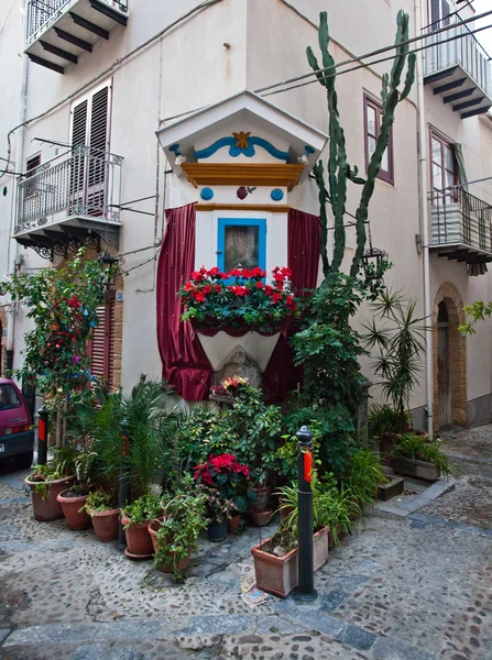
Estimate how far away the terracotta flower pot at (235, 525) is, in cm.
491.8
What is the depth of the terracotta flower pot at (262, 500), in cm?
507.4
